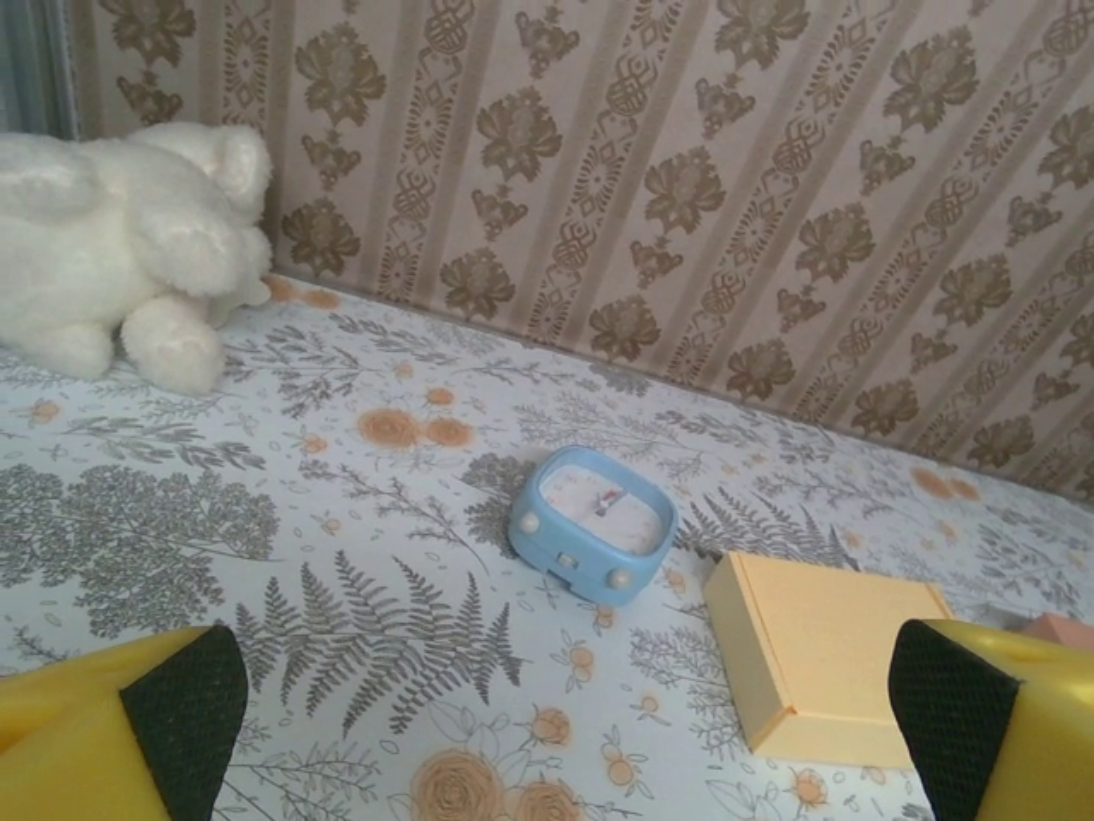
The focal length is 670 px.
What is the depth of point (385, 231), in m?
0.576
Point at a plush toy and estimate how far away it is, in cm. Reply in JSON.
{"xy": [130, 235], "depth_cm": 36.8}
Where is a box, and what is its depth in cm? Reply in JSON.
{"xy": [804, 631], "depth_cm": 36.5}
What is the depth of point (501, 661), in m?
0.343
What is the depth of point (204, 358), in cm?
40.4
